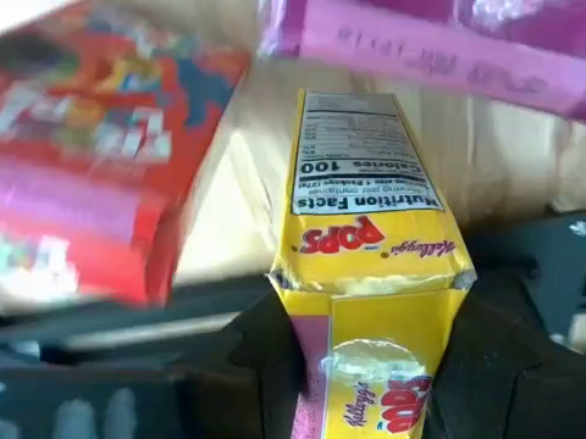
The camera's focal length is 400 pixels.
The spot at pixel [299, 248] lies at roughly 78 mm from the camera.
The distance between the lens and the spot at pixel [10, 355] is 331 mm.
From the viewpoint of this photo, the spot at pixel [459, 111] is 196 mm away.
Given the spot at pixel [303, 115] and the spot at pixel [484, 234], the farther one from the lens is the spot at pixel [484, 234].
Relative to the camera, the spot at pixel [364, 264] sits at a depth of 74 mm.
